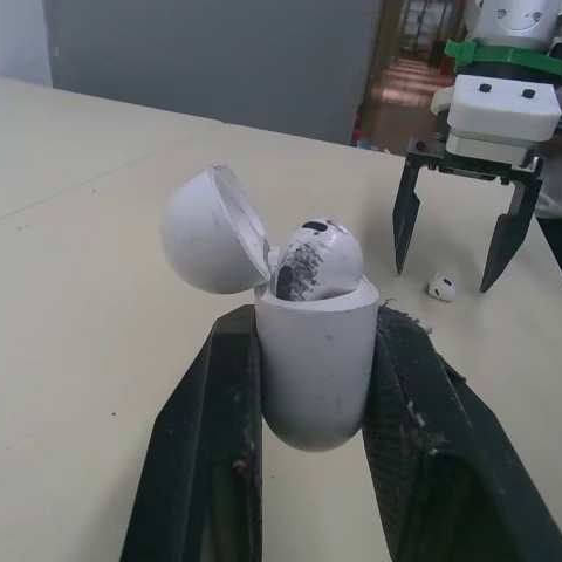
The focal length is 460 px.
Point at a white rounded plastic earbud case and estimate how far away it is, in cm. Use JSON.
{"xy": [316, 333], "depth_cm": 6.9}
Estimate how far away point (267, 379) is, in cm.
7.5
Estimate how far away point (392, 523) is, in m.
0.067
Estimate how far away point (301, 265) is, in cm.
7.2
